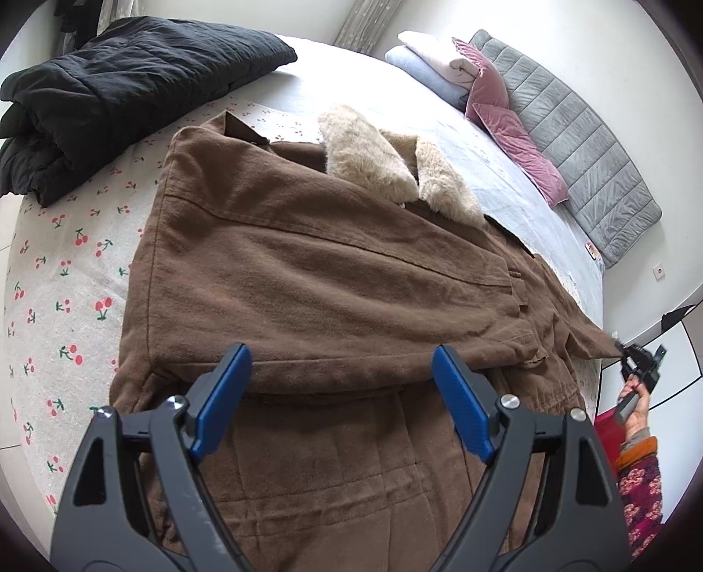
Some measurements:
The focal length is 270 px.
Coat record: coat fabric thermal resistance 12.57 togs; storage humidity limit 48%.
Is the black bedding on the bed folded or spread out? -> The black bedding is folded up.
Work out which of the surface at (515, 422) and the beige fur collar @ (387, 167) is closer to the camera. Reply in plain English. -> the surface at (515, 422)
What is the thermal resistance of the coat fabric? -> The coat fabric's thermal resistance is 12.57 togs.
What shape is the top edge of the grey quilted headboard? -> Curved, with rounded corners
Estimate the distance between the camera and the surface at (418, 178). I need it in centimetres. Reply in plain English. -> It's 32.9 centimetres away.
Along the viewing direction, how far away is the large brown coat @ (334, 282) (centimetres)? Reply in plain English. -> Looks like 19.5 centimetres.
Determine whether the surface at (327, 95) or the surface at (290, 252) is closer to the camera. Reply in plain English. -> Looks like the surface at (290, 252).
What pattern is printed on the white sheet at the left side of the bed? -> Small red cherries with green leaves
